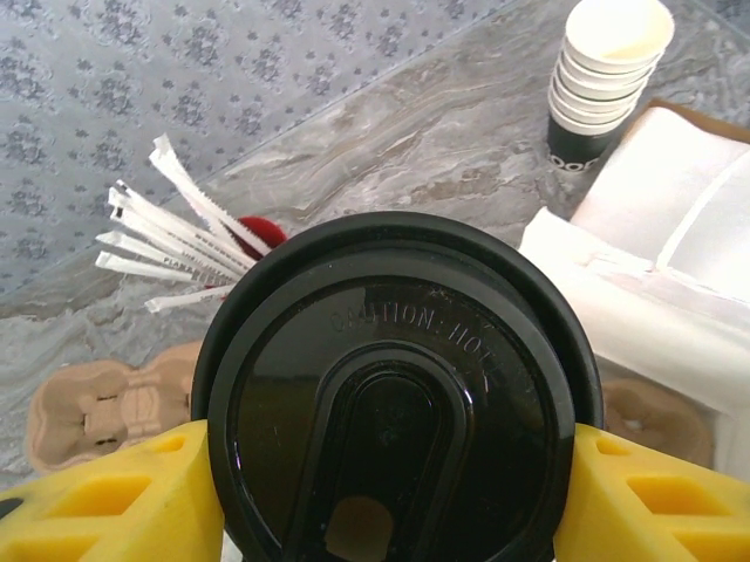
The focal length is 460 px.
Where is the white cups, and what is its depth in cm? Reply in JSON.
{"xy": [609, 70], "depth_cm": 40.2}
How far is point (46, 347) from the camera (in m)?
0.609
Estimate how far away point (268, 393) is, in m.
0.087
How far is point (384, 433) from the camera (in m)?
0.086
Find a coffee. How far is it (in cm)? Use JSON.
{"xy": [399, 398], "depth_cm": 8.5}
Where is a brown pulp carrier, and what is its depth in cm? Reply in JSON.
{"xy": [106, 404], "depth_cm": 47.2}
